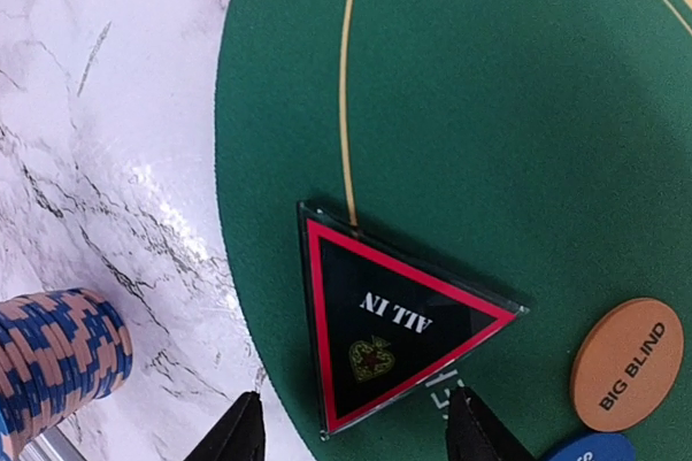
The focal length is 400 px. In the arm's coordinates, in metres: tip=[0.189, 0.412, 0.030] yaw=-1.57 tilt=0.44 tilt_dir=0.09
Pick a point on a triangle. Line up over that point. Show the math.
Triangle: pixel (391, 317)
Going straight down, the gripper lands at: (358, 398)
Gap right in the picture ≈ 0.009 m
Gap up in the picture ≈ 0.024 m
Picture right, in the arm's axes = (cos(yaw), sin(yaw)) = (cos(-1.57), sin(-1.57)) = (0.001, -1.000)
Picture up, in the arm's axes = (-sin(yaw), cos(yaw)) = (1.000, 0.001)
Move = gap right × picture right + gap up × picture up = 0.009 × (0.001, -1.000) + 0.024 × (1.000, 0.001) = (0.024, -0.009) m
New position = tip + move = (0.189, 0.412) + (0.024, -0.009) = (0.213, 0.403) m
Length of the move = √(0.024² + (-0.009)²) = 0.026 m
Lined up to begin with (within 0.02 m)? 0.026 ≥ 0.02, so no
